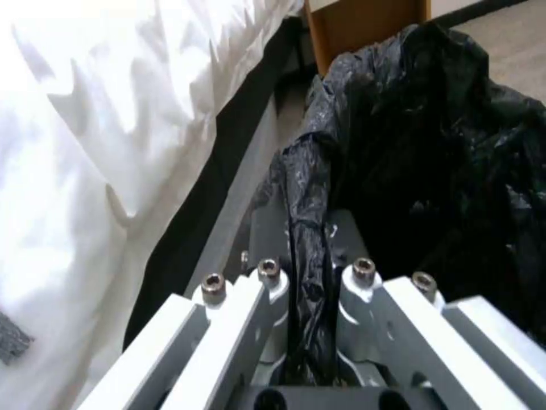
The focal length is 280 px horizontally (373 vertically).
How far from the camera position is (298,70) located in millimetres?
1392

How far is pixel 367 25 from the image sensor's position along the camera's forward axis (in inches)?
47.41

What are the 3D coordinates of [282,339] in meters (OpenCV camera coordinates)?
(0.003, 0.036, 0.098)

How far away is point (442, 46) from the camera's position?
0.154 m

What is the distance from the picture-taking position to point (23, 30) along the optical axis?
20.6 centimetres

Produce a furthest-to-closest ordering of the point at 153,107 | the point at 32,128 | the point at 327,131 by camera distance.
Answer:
the point at 153,107
the point at 32,128
the point at 327,131

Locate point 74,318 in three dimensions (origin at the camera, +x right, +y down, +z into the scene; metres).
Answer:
(-0.155, 0.067, 0.214)

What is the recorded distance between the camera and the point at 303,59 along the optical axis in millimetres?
1362

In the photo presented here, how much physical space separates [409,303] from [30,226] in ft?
0.773

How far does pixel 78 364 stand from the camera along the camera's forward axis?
0.719 ft

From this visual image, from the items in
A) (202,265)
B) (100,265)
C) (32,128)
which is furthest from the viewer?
(202,265)

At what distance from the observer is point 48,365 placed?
0.193 metres

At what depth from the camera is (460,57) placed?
0.156m

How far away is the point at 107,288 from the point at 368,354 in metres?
0.239

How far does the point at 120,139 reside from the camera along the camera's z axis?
265 millimetres

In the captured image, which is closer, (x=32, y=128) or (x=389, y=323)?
(x=389, y=323)

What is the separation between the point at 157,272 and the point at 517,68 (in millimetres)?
1056

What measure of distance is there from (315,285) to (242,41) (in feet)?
1.694

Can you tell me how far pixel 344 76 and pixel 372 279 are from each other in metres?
0.089

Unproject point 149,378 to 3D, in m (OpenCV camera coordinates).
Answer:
(-0.029, 0.031, 0.065)

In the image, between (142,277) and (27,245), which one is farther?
(142,277)

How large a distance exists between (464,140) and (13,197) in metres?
0.293

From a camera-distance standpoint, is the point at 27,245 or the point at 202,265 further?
the point at 202,265
